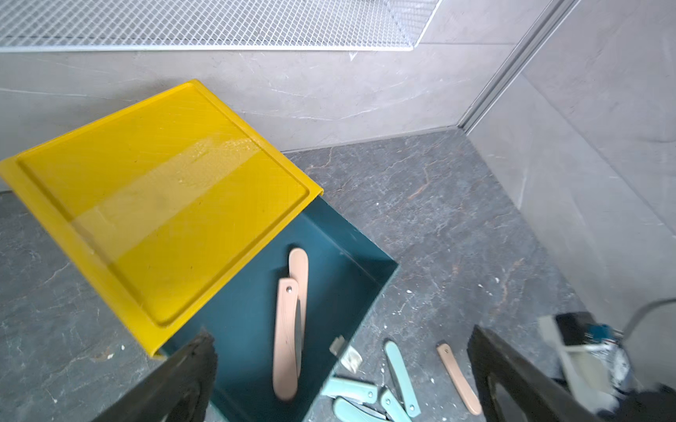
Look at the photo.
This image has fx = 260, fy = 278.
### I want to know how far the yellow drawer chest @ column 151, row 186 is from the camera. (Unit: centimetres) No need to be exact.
24 centimetres

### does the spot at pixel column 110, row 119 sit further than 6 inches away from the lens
yes

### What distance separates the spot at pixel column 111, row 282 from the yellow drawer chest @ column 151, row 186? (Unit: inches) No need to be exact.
3 inches

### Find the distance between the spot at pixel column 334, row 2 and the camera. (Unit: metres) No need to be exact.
0.33 metres

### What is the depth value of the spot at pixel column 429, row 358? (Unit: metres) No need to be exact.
0.44 metres

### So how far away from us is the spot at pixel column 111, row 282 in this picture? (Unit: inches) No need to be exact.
8 inches

